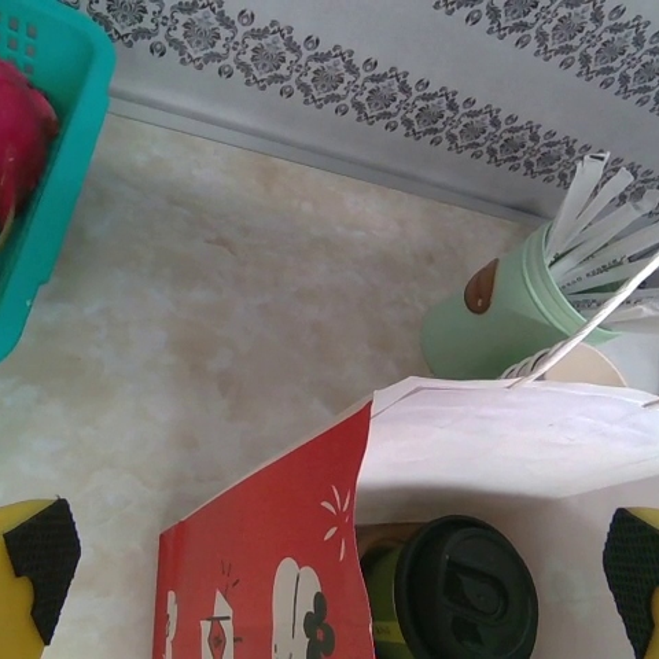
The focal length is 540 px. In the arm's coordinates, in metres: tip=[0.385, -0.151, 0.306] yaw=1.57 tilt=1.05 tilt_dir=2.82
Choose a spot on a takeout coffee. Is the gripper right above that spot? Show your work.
Takeout coffee: pixel (461, 589)
Spot straight below the gripper: (98, 602)
Offset right in the picture ≈ 0.163 m
Offset up in the picture ≈ 0.005 m
Picture right, in the arm's axes = (cos(yaw), sin(yaw)) = (cos(1.57), sin(1.57)) = (0.001, 1.000)
Picture up, in the arm's axes = (-sin(yaw), cos(yaw)) = (-1.000, 0.001)
Move = offset right × picture right + offset up × picture up = 0.163 × (0.001, 1.000) + 0.005 × (-1.000, 0.001) = (-0.005, 0.163) m
Target = tip + move = (0.385, -0.151) + (-0.005, 0.163) = (0.380, 0.012) m
Length of the move = √((-0.005)² + 0.163²) = 0.163 m
Lined up (within 0.02 m)? 0.163 ≥ 0.02, so no
